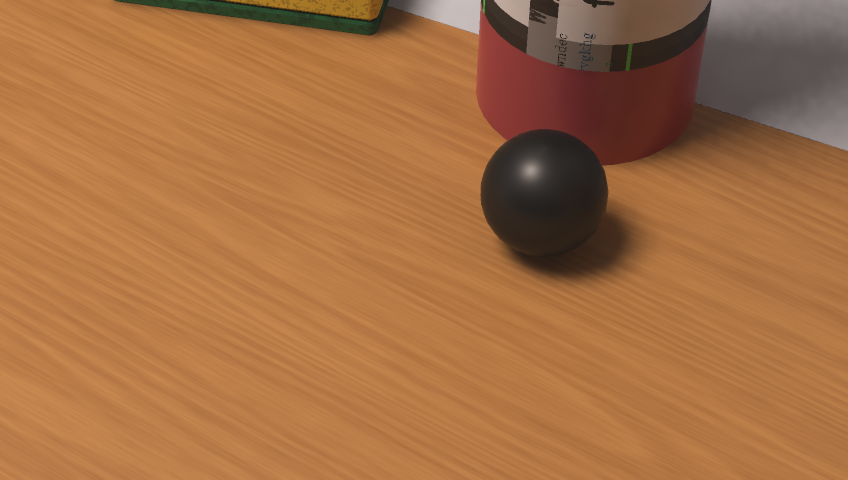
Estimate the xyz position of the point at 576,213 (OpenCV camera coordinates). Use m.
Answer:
(0.046, -0.008, 0.555)

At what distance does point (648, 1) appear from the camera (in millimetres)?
567

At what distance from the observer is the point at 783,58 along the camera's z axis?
0.655 metres

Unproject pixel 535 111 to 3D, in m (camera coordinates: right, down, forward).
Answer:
(0.037, -0.042, 0.602)

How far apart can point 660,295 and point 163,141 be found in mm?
175

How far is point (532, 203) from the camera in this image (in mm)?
553

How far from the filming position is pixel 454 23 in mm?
666

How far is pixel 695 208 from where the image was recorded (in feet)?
1.961

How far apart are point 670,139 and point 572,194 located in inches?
3.07

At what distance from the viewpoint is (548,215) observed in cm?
55.3

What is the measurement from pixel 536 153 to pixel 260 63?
5.29 inches

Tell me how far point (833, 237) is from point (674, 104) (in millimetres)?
68

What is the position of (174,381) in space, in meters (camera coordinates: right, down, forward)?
(-0.073, 0.042, 0.539)

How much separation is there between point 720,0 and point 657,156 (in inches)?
3.68

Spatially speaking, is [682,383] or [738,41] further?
[738,41]

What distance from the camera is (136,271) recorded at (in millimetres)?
571

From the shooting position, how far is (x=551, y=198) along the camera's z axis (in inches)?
21.74

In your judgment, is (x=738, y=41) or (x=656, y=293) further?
(x=738, y=41)

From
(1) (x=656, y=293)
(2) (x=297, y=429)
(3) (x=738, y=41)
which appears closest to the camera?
(2) (x=297, y=429)

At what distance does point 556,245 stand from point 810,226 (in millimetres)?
90

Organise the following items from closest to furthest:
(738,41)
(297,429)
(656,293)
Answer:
(297,429) → (656,293) → (738,41)

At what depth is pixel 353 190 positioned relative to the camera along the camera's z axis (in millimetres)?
601
